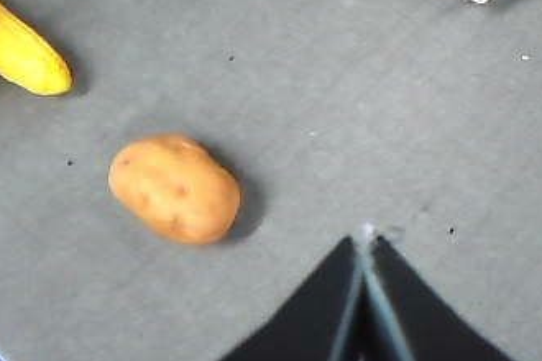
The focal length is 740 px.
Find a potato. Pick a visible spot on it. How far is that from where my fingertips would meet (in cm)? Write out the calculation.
Where the fingertips would meet: at (365, 253), depth ≈ 13.4 cm
Potato: at (165, 178), depth ≈ 48.0 cm
Forward = object depth - fingertip depth = 48.0 - 13.4 = 34.6 cm
Right of the fingertips ≈ -13.0 cm
Down from the fingertips ≈ 1.8 cm
Total distance = √(forward² + right² + down²) = √(34.6² + (-13.0)² + 1.8²) = 37.0 cm
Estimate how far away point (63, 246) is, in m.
0.512
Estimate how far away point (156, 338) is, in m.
0.488
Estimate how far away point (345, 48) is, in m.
0.588
